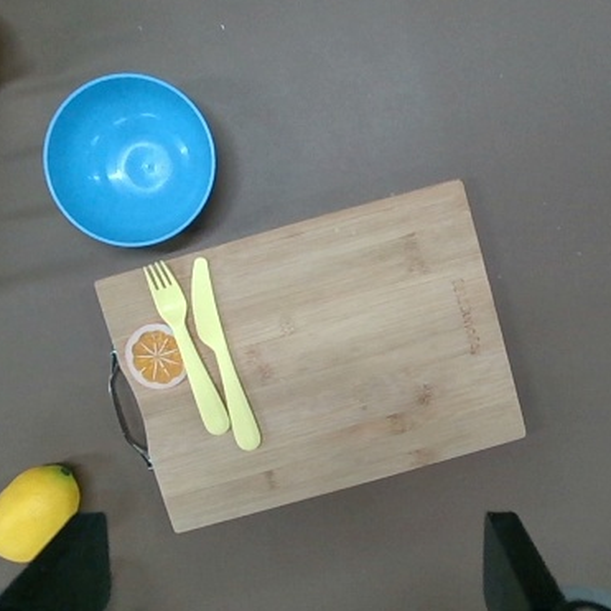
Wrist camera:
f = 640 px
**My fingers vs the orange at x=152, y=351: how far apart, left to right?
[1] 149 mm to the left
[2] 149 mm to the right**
1

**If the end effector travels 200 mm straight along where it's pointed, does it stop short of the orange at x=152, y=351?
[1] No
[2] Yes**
2

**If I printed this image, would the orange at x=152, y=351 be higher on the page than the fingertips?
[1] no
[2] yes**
2

